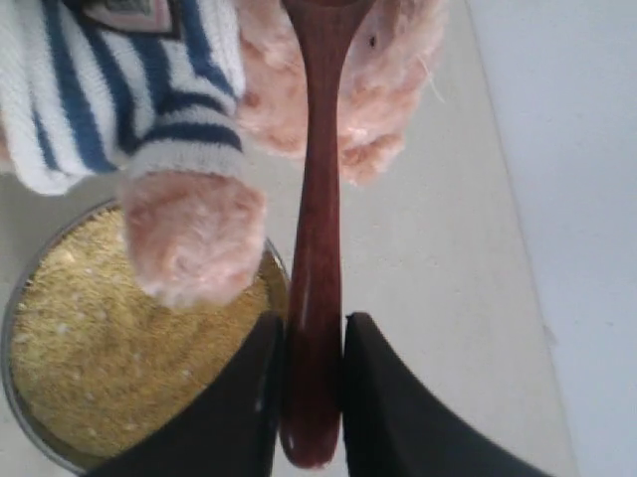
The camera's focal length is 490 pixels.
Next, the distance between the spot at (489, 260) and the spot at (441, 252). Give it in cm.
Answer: 6.8 cm
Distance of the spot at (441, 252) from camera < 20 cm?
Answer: no
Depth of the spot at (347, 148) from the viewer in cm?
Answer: 22.6 cm
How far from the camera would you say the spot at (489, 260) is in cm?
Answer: 48.3 cm
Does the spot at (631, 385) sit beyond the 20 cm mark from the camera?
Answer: yes
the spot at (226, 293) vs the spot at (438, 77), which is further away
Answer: the spot at (438, 77)
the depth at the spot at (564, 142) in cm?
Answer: 47.1 cm
